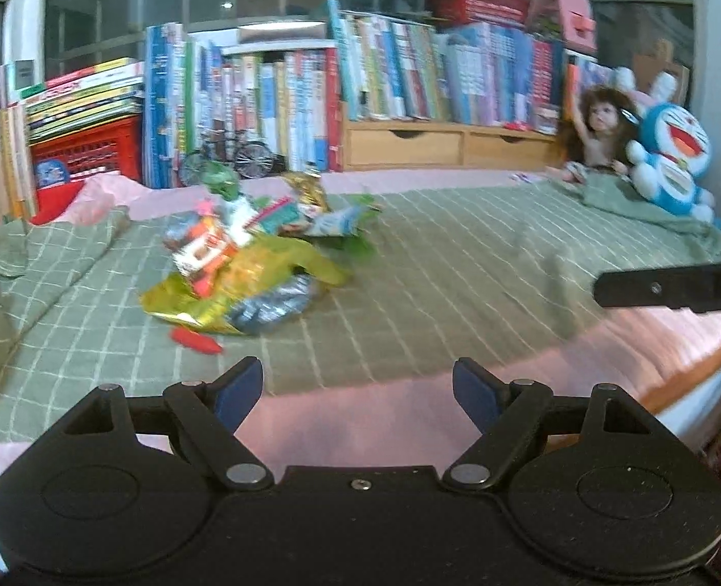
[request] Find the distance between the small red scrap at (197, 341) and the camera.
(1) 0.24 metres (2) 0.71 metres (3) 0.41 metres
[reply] 1
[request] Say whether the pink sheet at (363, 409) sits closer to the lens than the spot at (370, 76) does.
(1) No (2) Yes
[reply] 2
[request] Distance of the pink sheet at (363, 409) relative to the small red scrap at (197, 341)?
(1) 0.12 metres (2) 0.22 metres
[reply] 1
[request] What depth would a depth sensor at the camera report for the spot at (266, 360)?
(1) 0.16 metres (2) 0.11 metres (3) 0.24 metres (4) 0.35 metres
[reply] 3
